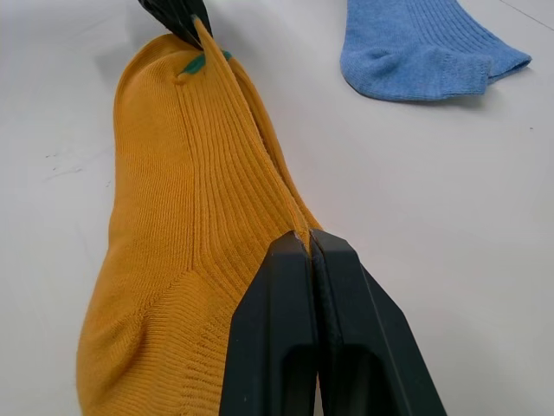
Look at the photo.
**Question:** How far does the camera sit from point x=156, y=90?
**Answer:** 18.7cm from the camera.

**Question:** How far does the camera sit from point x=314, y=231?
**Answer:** 9.0cm from the camera.

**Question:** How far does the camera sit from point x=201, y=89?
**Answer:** 18.2cm from the camera.

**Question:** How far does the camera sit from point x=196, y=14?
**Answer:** 19.0cm from the camera.

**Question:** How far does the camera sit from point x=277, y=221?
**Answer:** 12.4cm from the camera.

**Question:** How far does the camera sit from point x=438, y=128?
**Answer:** 16.6cm from the camera.

